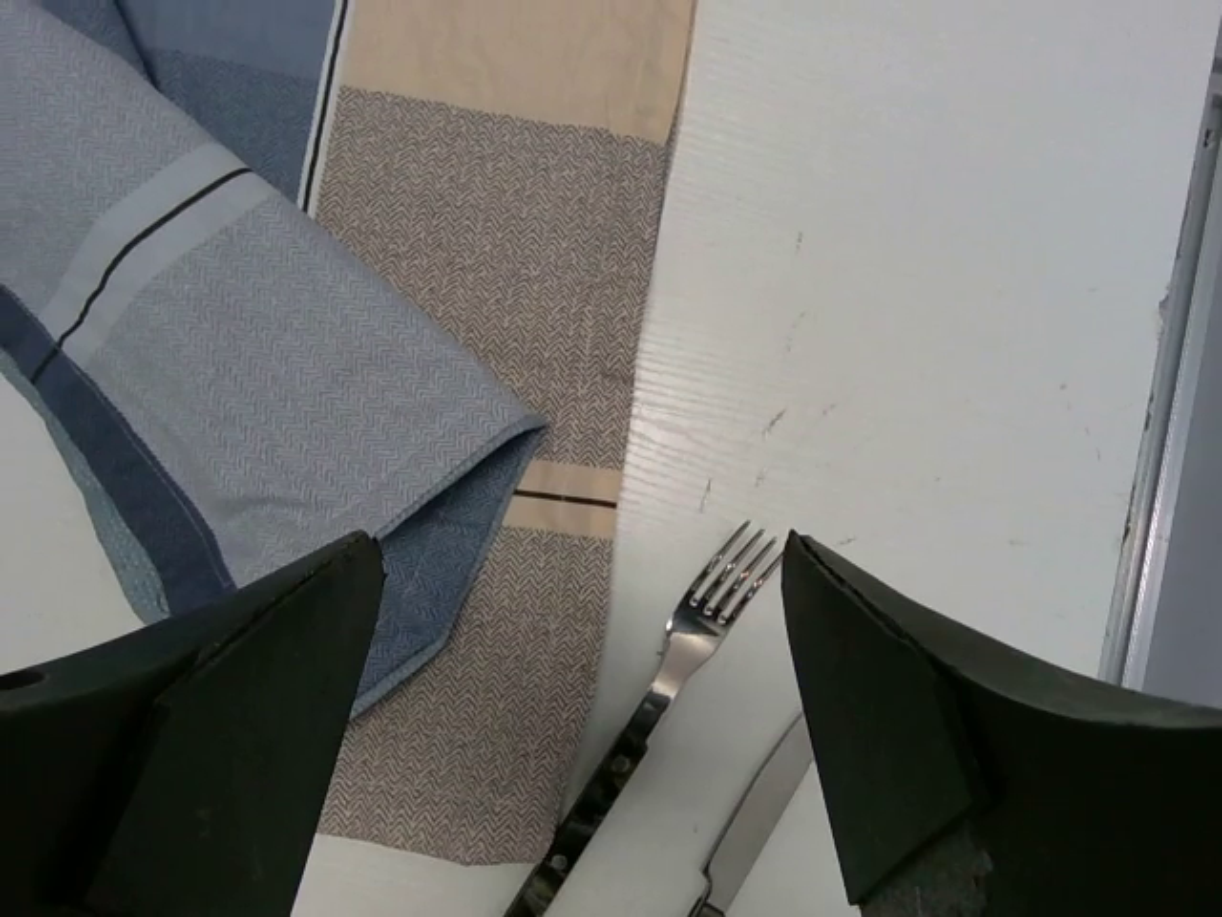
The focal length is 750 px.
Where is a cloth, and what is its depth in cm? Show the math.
Pixel: (256, 400)
Edge pixels: (86, 480), (309, 221)
Apparent size = √((309 - 86)² + (480 - 221)²) = 342 px
Real size ≈ 13.8 cm
Distance = focal length · real size / apparent size = 750 · 13.8 / 342 = 30.3 cm
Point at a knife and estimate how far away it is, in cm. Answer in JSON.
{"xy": [760, 807], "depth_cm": 31.1}
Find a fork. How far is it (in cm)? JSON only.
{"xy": [718, 593], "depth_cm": 31.4}
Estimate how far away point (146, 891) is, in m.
0.08
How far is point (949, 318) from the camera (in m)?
0.33
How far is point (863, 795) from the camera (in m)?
0.10
